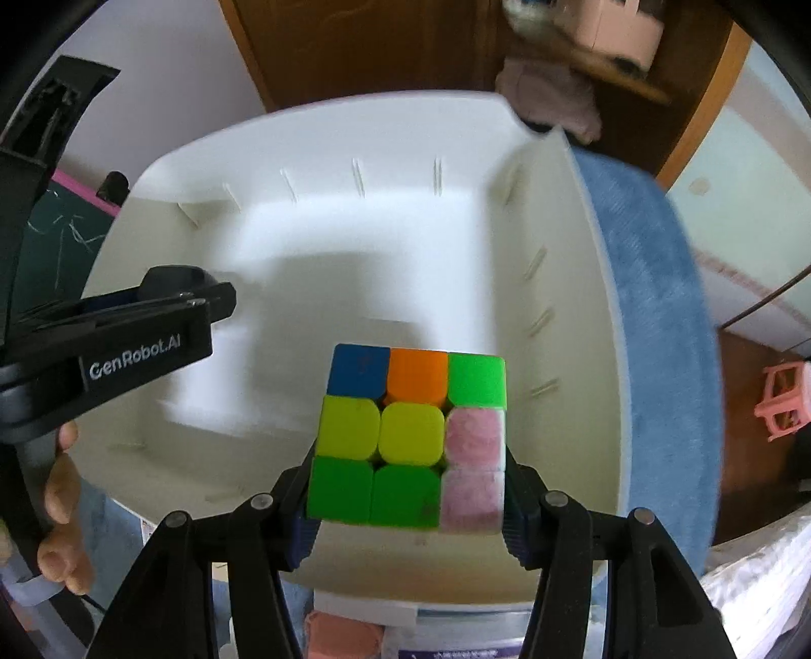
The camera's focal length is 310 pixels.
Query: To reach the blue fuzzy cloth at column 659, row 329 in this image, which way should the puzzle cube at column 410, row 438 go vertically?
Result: Up.
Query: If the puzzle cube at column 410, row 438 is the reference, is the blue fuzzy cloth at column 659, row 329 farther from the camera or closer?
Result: Farther.
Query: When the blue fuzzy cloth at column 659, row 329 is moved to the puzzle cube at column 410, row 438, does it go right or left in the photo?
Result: Left.
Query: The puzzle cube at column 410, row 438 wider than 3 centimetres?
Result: No.
